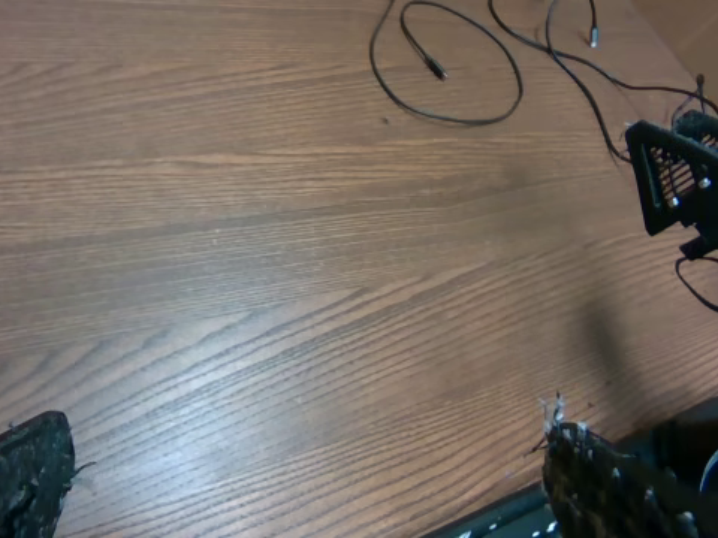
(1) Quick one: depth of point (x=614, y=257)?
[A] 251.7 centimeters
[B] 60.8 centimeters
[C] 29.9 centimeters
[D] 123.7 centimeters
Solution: B
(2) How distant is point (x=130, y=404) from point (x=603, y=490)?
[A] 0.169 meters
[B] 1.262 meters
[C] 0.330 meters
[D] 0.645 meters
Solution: C
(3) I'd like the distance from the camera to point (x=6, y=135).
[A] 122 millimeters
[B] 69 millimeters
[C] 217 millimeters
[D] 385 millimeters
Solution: D
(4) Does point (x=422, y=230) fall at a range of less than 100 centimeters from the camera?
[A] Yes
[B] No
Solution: A
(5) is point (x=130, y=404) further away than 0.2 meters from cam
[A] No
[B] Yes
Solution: B
